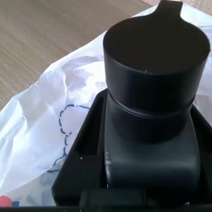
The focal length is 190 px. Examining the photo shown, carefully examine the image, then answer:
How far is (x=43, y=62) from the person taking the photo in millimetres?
274

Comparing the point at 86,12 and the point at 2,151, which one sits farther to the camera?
the point at 86,12

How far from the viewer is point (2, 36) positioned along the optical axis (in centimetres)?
30.7

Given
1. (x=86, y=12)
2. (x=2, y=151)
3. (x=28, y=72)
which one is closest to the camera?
(x=2, y=151)

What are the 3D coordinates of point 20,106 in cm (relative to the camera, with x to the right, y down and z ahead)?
(-7.2, 0.0, 17.0)

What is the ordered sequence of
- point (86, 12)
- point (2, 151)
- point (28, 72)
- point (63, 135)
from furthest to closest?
point (86, 12)
point (28, 72)
point (63, 135)
point (2, 151)

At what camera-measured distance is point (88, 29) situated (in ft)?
1.02

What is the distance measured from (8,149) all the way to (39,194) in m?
0.05

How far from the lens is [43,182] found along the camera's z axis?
0.17m

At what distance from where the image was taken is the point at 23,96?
17.4 cm

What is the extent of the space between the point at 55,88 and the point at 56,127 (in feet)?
0.12

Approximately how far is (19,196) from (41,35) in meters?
0.24

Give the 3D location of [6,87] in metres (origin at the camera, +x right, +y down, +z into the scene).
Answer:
(-0.124, -0.023, 0.251)

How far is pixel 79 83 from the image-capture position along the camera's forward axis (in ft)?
0.61

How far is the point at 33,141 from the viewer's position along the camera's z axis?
0.17 metres

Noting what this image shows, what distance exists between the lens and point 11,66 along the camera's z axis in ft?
0.89

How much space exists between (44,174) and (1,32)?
0.820ft

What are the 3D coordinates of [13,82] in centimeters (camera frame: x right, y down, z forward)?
(-11.7, -3.0, 25.5)

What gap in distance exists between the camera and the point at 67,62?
0.18 m

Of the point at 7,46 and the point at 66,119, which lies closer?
the point at 66,119

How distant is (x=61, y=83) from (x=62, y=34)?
15.4 centimetres

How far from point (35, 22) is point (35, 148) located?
0.802 ft

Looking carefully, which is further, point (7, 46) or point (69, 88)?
point (7, 46)
